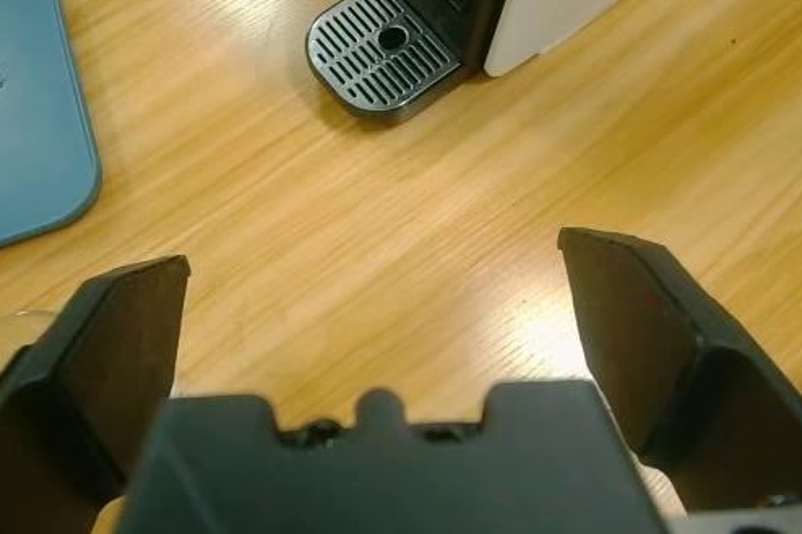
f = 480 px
width (the drip tray): 3 in.
the drip tray distance from viewpoint: 12 in.
